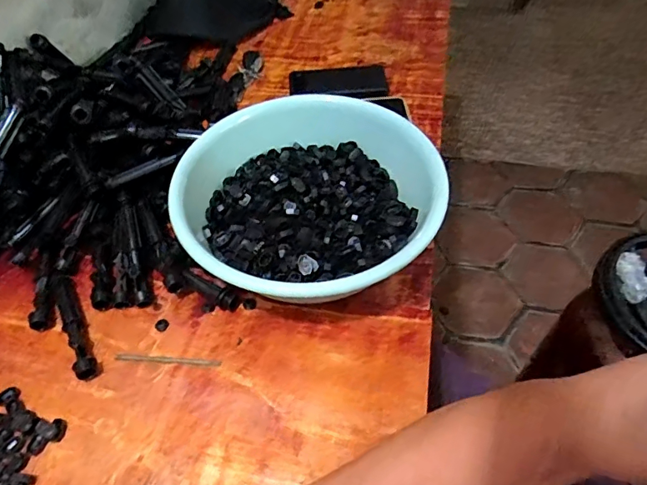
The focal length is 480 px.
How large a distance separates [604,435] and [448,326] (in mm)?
922

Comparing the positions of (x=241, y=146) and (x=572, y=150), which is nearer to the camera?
(x=241, y=146)

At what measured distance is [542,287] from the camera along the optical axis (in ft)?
4.20

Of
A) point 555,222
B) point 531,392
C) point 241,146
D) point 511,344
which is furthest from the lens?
point 555,222

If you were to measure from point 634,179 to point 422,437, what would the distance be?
1454 millimetres

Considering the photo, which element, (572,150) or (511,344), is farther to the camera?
(572,150)

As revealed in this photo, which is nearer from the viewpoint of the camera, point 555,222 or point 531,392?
point 531,392

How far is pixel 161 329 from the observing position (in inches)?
20.70

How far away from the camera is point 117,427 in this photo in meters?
0.46

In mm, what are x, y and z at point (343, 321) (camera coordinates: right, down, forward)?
(22, 87, 531)

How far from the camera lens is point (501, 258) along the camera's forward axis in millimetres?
1341

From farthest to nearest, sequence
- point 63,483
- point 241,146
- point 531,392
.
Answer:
1. point 241,146
2. point 63,483
3. point 531,392

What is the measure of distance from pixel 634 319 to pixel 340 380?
37.4cm

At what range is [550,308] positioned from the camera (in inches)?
49.01

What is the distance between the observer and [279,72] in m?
0.81

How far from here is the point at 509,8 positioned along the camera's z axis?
2020 millimetres

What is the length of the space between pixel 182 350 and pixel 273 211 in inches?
7.61

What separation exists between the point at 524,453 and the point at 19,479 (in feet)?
1.42

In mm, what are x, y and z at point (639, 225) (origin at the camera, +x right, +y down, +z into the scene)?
(868, -47, 1387)

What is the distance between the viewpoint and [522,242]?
1381 millimetres

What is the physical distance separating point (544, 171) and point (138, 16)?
1.23 metres

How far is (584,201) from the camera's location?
147.0 centimetres

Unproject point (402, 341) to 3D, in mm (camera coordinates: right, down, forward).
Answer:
(82, 104, 515)
